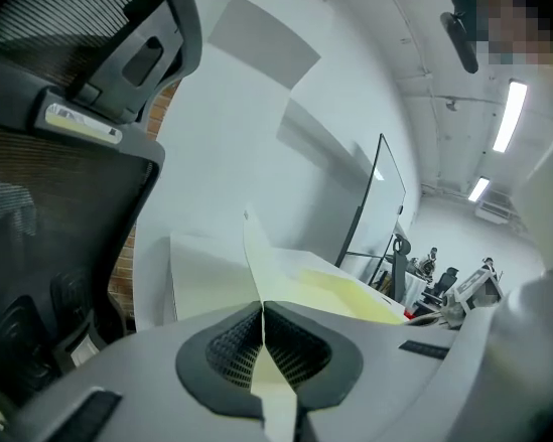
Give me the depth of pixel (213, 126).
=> About 44.4 centimetres.
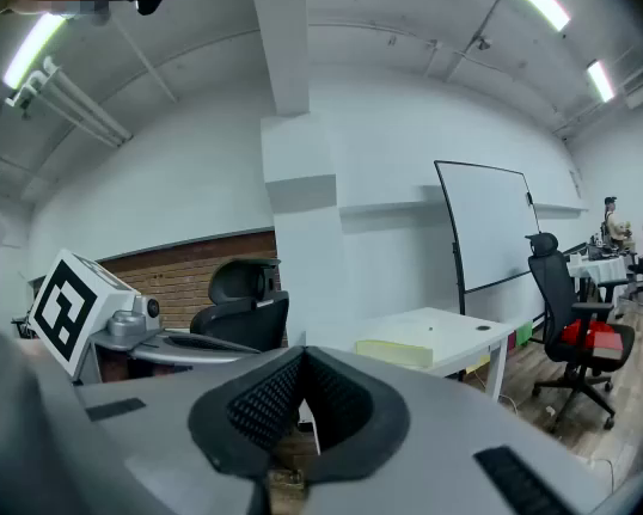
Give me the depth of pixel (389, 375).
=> About 7.1 centimetres.
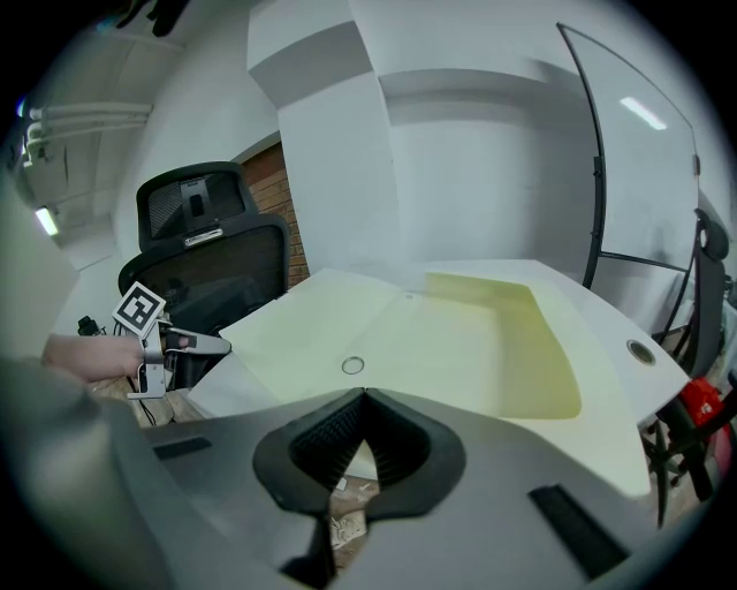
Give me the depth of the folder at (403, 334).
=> About 26.4 centimetres.
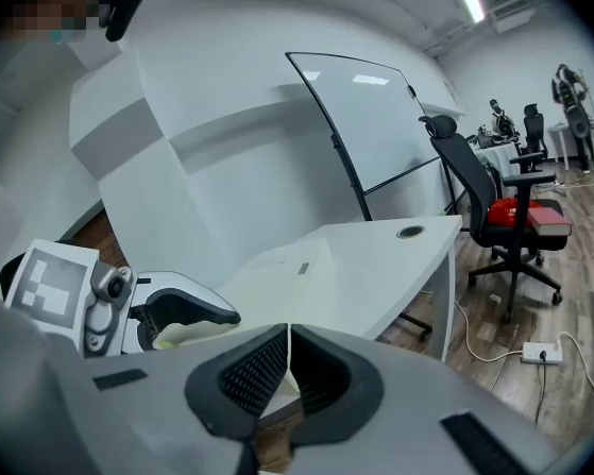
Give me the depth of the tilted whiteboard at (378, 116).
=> About 78.7 centimetres.
